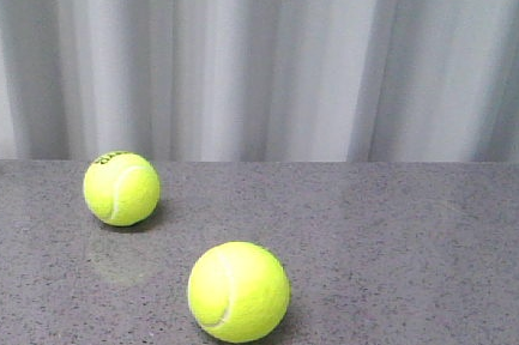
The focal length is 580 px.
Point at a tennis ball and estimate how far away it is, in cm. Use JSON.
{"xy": [239, 288], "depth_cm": 36.3}
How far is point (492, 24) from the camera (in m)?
0.61
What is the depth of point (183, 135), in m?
0.69
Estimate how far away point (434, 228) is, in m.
0.54
